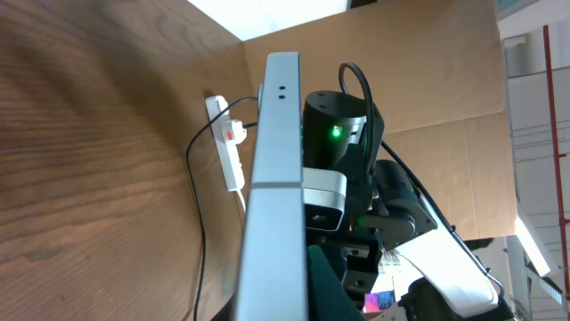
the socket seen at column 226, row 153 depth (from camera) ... 0.61 metres
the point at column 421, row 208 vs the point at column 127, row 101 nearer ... The point at column 421, row 208
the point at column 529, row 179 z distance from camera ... 2.73 metres
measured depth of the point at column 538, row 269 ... 2.65 metres
